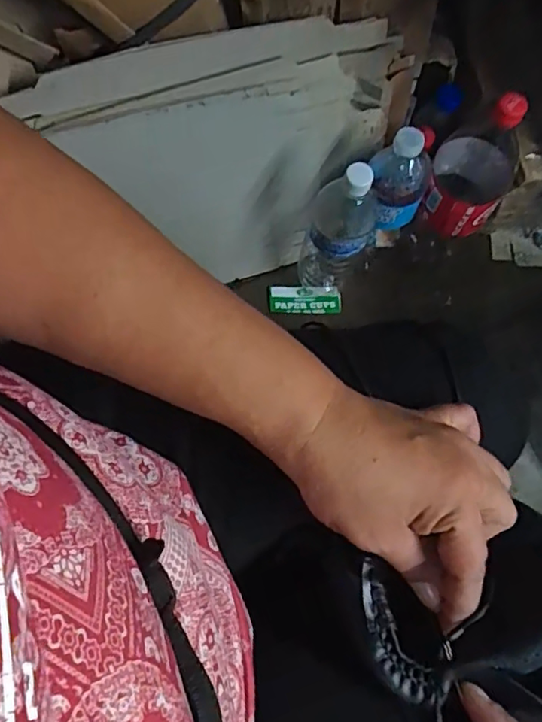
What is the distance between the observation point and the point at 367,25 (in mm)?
635

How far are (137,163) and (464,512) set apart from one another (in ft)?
1.821

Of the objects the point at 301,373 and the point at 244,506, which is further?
the point at 244,506

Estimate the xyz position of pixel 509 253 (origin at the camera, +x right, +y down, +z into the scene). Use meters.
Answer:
(0.368, -0.166, 0.881)

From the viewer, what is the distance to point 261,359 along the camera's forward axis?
0.247 meters

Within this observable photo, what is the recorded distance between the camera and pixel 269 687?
0.303m

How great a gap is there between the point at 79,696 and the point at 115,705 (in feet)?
0.037

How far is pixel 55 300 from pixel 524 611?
269 mm

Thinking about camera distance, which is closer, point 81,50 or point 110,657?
point 110,657

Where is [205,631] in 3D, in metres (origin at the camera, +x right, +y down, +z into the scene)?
(-0.028, 0.113, 0.239)

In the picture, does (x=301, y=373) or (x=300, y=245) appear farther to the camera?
(x=300, y=245)

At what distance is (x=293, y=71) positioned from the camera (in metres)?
0.633

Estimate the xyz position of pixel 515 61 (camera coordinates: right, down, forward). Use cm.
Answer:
(28.3, -34.8, 66.2)

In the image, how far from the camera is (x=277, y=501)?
1.039ft

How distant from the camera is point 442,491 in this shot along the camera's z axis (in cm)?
24.7

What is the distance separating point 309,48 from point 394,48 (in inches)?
4.50

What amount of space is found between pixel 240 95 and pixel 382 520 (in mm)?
532

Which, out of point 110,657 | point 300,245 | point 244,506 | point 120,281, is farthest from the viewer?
point 300,245

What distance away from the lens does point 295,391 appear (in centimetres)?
24.9

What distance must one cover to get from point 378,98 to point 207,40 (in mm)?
212

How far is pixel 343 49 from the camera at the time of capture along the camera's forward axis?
0.638m

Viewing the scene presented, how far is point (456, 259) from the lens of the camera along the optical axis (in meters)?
0.876

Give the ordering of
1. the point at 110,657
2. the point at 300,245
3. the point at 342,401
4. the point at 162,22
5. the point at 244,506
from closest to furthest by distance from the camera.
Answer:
the point at 110,657
the point at 342,401
the point at 244,506
the point at 162,22
the point at 300,245
